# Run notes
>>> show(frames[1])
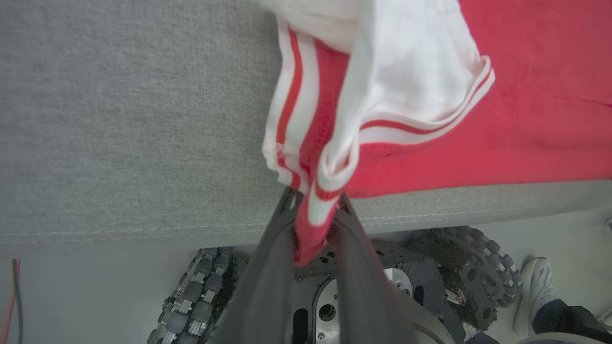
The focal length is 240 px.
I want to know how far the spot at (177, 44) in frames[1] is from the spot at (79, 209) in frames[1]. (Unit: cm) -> 9.2
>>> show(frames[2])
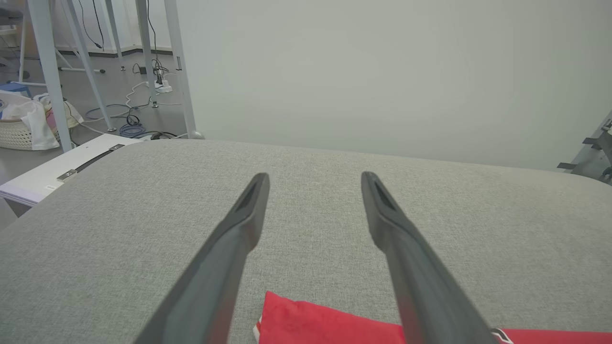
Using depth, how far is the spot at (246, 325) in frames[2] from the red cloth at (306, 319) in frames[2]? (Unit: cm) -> 5.0
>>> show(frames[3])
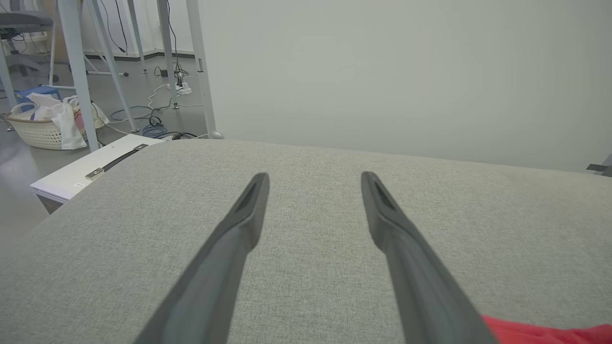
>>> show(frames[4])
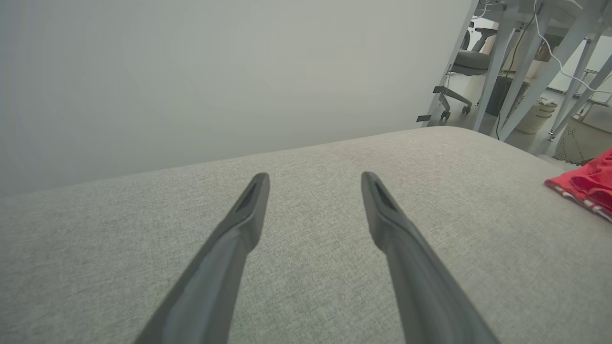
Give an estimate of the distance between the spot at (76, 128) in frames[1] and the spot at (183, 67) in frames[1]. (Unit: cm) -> 5.5
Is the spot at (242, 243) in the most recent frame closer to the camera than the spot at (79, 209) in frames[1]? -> Yes.
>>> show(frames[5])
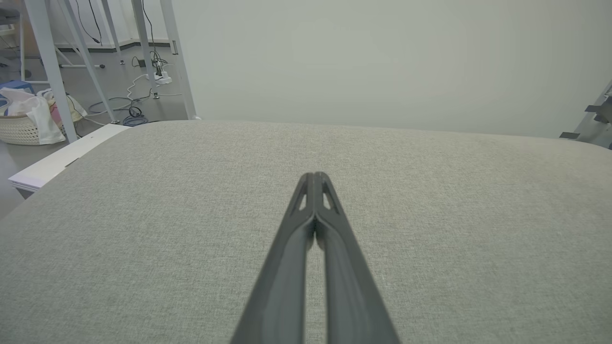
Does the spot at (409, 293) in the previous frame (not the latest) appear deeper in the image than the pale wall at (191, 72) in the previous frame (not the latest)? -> No.
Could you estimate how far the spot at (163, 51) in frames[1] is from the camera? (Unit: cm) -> 10.2
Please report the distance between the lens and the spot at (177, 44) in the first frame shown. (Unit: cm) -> 10.3
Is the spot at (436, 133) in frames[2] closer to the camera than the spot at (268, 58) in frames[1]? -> No.
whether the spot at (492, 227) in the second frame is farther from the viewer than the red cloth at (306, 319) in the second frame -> Yes.
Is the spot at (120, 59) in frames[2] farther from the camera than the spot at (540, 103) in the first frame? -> Yes.
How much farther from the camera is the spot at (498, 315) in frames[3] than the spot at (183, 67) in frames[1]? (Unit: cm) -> 9.3
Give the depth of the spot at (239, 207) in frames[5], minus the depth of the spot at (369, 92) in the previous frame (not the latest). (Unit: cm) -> -32.6
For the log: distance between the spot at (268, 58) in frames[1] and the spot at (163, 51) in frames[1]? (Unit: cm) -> 4.7
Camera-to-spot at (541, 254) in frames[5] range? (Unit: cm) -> 22.5
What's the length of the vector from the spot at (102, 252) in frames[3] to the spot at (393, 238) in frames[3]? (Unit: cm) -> 29.6
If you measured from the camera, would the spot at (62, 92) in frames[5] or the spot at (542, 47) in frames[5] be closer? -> spot at (542, 47) in frames[5]
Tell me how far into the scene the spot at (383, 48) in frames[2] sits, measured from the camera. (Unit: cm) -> 54.3
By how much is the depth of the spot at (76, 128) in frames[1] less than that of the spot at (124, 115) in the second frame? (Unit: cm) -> 122.5
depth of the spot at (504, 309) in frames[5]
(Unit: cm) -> 18.5
